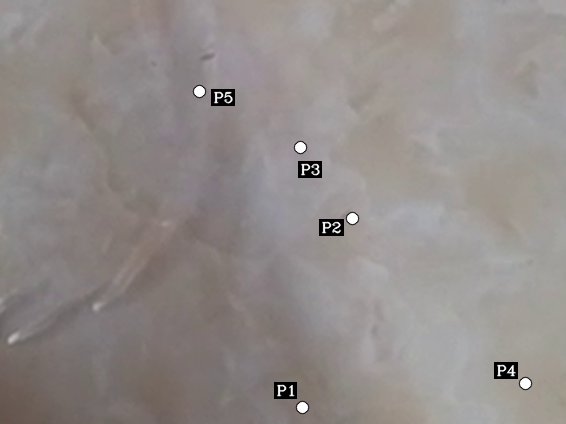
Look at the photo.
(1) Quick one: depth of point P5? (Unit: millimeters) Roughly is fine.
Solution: 359
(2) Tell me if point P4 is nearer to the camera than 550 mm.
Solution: yes
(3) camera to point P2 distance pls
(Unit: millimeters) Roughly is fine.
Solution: 335
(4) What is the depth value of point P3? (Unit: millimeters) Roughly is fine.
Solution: 345
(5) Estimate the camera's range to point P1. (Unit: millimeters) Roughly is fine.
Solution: 321
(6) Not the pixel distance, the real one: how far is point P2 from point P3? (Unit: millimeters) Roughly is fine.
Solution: 29
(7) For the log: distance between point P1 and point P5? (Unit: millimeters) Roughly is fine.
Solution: 109
